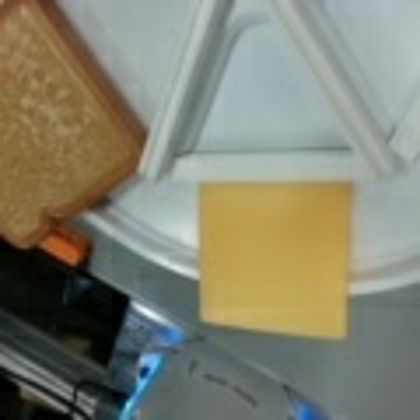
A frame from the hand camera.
Q: Before I do anything, I need to know how wide the cheese square at (274, 257) is. (Unit: m)
A: 0.062
Q: what is distance of the tan-brown toast square at (50, 117) to the camera
(Unit: m)
A: 0.218
